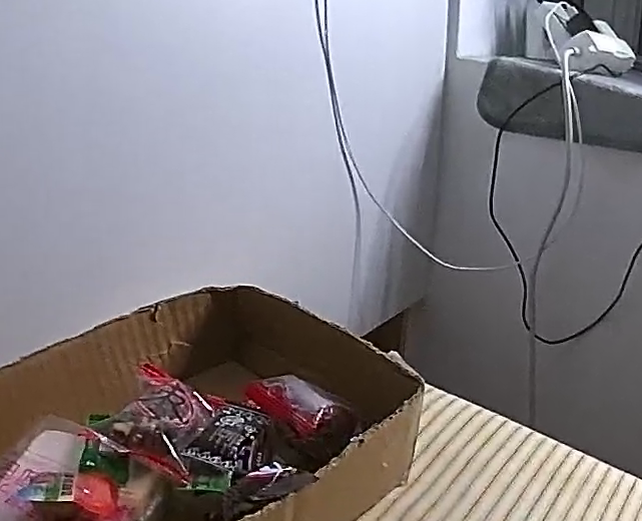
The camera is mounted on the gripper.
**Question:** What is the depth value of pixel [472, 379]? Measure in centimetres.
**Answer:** Close to 78.3 cm.

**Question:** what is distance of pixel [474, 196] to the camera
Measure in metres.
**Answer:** Its depth is about 0.715 m.

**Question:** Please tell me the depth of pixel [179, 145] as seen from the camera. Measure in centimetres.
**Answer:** Around 44.3 cm.

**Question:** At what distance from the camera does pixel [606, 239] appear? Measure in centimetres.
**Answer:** 61.9 cm, roughly.

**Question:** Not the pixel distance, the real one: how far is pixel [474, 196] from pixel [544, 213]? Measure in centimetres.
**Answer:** 9.0 cm

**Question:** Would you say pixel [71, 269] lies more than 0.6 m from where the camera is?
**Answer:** no

